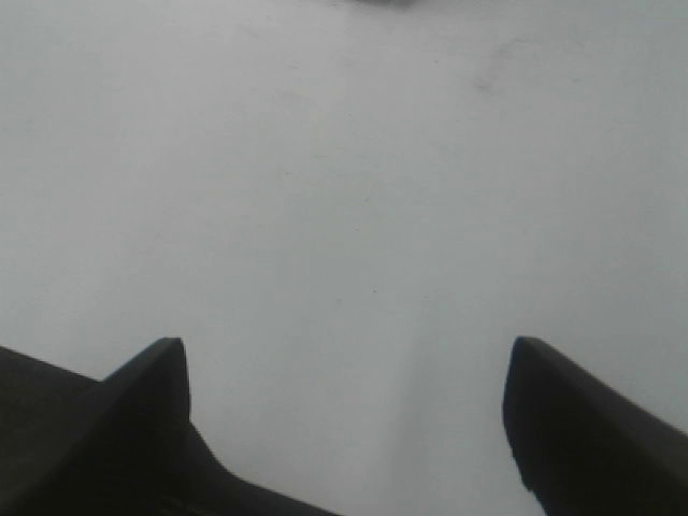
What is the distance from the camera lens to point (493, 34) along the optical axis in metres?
0.407

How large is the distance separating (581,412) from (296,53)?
36.7 cm

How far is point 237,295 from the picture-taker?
34.8 centimetres

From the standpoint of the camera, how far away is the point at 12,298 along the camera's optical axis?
35.2 cm

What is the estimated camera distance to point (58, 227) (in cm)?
36.6

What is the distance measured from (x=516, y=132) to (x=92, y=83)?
12.27 inches

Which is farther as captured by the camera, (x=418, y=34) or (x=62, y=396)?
(x=418, y=34)

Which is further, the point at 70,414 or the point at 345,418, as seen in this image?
the point at 345,418

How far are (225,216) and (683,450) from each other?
0.320 metres

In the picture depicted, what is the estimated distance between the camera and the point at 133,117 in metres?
0.392

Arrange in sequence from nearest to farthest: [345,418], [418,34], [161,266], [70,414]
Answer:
[70,414], [345,418], [161,266], [418,34]

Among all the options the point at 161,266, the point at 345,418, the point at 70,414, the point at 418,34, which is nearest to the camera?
the point at 70,414

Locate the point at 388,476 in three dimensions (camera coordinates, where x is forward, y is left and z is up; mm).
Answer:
(312, -26, -138)

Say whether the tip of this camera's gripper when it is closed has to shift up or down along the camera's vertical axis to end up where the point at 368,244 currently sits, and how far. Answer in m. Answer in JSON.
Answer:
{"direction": "up", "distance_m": 0.027}

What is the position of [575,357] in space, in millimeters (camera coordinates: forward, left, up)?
(331, -141, -73)

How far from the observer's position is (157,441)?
0.336ft

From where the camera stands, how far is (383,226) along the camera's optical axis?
0.361 meters

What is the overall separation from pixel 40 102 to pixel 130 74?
0.223 ft

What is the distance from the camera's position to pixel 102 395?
90 mm

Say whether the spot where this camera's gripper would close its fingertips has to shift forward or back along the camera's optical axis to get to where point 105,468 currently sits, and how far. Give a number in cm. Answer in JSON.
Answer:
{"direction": "back", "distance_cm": 3.8}

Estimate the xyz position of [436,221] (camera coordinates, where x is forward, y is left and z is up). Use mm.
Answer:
(361, -62, 10)

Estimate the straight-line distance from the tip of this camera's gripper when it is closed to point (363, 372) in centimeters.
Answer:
21.7

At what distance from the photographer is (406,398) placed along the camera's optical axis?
326mm

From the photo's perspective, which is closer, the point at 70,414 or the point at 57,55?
the point at 70,414

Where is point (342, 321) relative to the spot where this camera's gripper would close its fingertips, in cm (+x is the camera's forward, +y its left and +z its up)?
(22.1, 0.2, -2.3)

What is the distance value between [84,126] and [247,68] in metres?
0.125

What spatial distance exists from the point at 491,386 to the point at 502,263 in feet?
0.257
